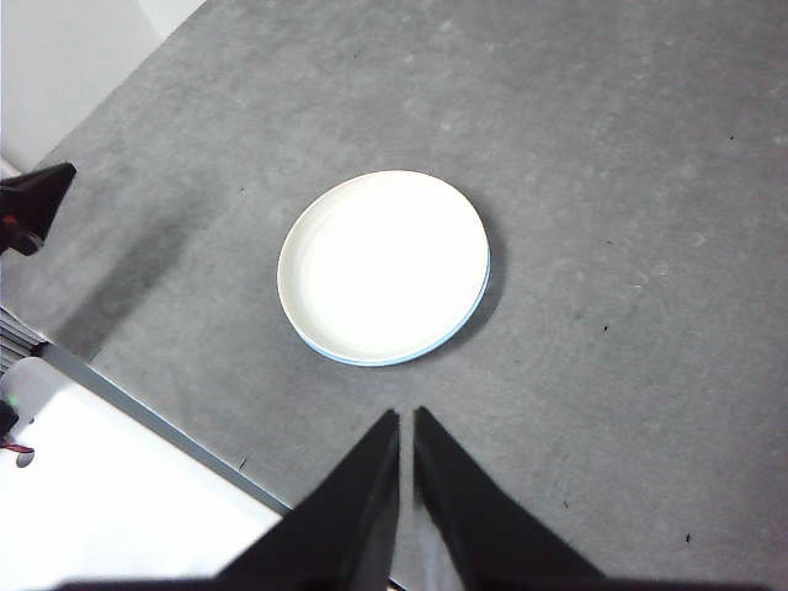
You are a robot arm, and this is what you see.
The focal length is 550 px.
<question>Find the true width of the white plate seen at x=384, y=265.
1: 0.20 m 2: 0.33 m 3: 0.12 m</question>
<answer>1</answer>
<question>I want to know how far the white plate seen at x=384, y=265 is from the camera.
1: 0.14 m 2: 0.27 m 3: 0.54 m 4: 0.07 m</question>
<answer>3</answer>
